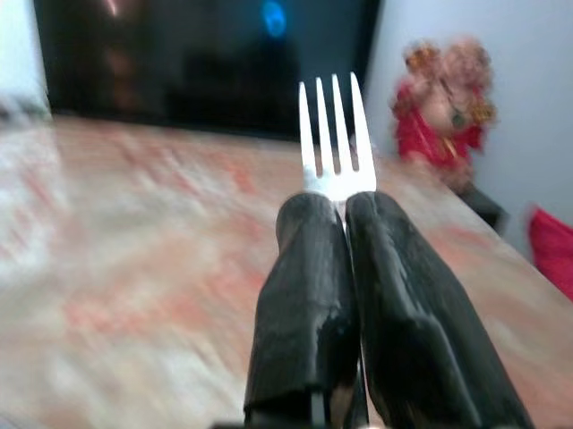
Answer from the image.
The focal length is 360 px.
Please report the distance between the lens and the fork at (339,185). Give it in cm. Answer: Somewhere near 10.8 cm.
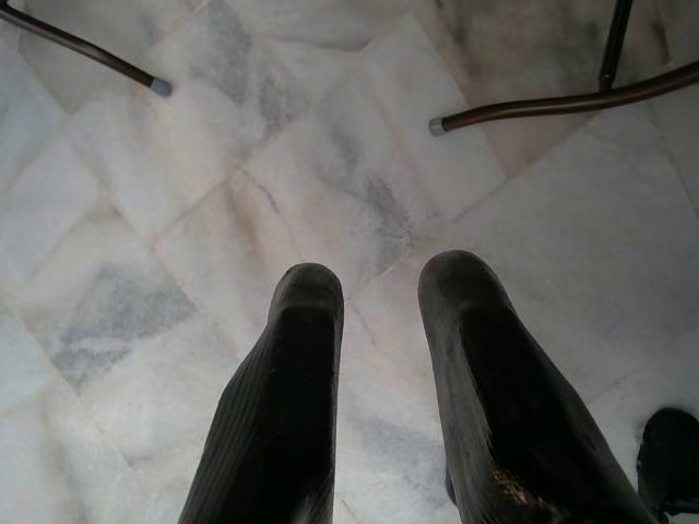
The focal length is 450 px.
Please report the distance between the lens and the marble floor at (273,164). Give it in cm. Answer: Somewhere near 67.2 cm.
